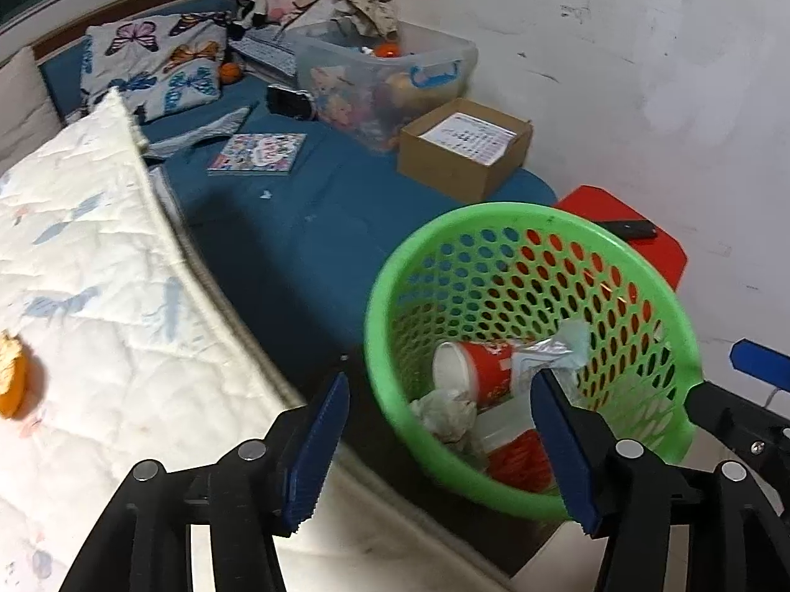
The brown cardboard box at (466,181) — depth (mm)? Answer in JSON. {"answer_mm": 731}
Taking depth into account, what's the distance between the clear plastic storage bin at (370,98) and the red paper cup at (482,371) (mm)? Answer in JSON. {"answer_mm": 658}
